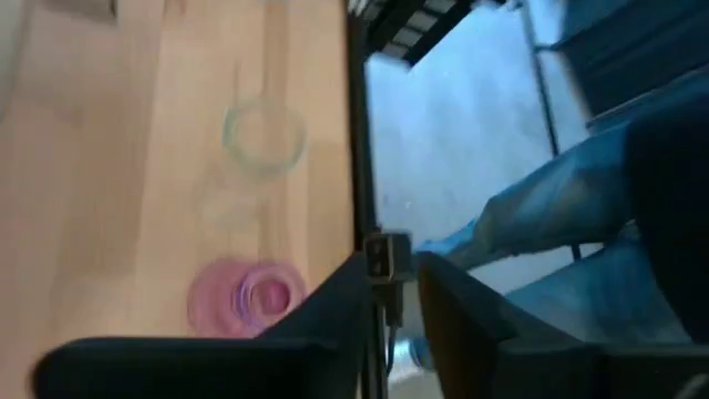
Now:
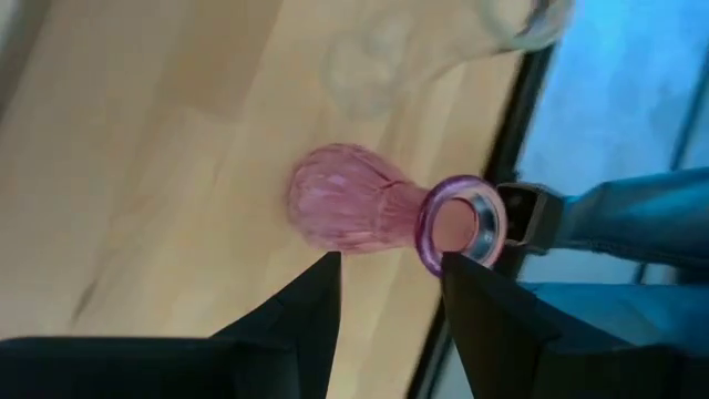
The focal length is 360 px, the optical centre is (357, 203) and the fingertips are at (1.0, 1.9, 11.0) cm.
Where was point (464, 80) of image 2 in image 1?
[310, 168]
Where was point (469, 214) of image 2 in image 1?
[270, 289]
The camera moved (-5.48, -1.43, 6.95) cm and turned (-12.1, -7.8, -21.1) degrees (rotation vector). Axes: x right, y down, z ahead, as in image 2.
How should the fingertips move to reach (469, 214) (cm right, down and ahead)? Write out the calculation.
Same point in image 1: (270, 289)
Lens distortion: small
With the camera's turn undone = (270, 289) rotated by (12.1, 7.8, 21.1) degrees = (310, 185)
Shift in x = 310 − 469 = -159 px
Pixels from centre = 310 − 357 = -47 px
Depth = (focal length × move right − pixels from centre × move ahead) / shift = (360 × (-5.48) − (-47) × 6.95) / (-159) = (-1972.8 − (-326.65)) / (-159) = -1646.15 / (-159) = 10.4 cm
Right of the camera = (x − centre x) × depth / focal length = (469 − 357) × 10.4 / 360 = 3.2 cm
Down from the camera = (y − centre y) × depth / focal length = (214 − 203) × 10.4 / 360 = 0.3 cm
From the fingertips = (right, down, depth) − fingertips = (3.2, 0.3, 10.4) − (1.0, 1.9, 11.0) = (2.2, -1.6, -0.6) cm
If I closed now, would that point be between the fingertips? maybe
